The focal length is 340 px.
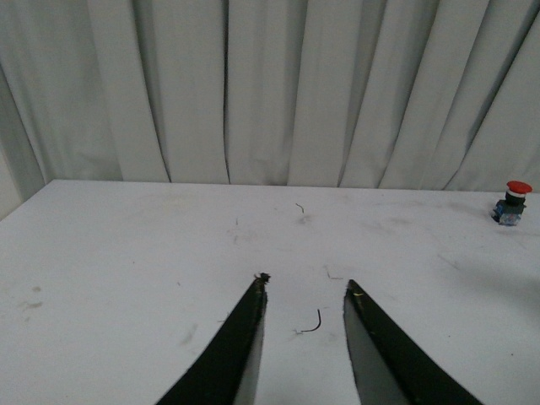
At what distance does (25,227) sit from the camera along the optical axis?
21.98 inches

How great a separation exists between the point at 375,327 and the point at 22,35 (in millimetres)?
689

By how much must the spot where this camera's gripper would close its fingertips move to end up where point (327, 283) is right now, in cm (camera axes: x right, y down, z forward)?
(7.0, 8.5, 36.4)

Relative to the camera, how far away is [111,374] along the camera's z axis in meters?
0.34

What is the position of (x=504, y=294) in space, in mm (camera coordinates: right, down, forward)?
(324, 120, 461)

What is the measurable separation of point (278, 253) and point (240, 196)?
0.19 meters

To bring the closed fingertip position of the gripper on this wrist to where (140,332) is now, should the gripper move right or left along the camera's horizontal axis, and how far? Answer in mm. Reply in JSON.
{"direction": "left", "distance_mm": 159}

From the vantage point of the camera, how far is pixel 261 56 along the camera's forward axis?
0.55 m

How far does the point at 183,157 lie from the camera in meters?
0.66

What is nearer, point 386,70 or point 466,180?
point 386,70

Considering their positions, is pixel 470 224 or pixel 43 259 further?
pixel 470 224

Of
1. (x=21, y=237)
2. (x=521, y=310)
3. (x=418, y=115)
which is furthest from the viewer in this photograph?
(x=418, y=115)

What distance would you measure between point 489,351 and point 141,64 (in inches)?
25.05

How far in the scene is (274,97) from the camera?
0.59 m

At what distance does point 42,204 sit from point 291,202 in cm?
46.3

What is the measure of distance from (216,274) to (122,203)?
26.9cm

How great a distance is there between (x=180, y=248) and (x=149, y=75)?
300mm

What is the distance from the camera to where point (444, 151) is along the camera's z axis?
65.1cm

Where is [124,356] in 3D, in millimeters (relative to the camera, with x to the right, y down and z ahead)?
(-157, 161, 360)

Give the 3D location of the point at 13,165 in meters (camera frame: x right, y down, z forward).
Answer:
(-0.465, -0.075, 0.604)

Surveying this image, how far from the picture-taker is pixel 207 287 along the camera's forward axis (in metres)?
0.45

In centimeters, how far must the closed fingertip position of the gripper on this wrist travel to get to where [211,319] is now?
33.4

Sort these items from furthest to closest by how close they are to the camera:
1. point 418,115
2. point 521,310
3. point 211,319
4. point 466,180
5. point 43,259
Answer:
point 466,180, point 418,115, point 43,259, point 521,310, point 211,319

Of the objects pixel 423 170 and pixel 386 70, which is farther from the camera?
pixel 423 170

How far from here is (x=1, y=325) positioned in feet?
1.28

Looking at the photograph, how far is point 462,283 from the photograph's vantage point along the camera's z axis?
1.566 feet

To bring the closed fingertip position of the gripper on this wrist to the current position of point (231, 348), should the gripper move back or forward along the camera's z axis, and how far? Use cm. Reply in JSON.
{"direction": "back", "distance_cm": 3.2}
